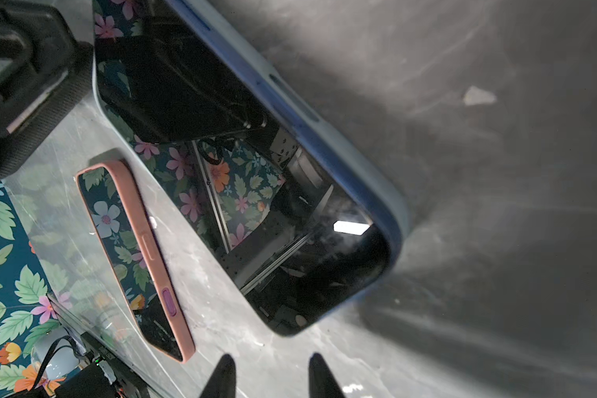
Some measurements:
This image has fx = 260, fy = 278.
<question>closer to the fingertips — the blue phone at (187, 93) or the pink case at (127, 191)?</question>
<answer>the blue phone</answer>
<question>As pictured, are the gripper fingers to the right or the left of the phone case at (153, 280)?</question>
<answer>right</answer>
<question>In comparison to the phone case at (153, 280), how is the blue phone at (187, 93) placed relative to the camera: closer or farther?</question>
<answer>closer</answer>
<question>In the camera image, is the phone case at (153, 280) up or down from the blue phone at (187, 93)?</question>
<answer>down</answer>
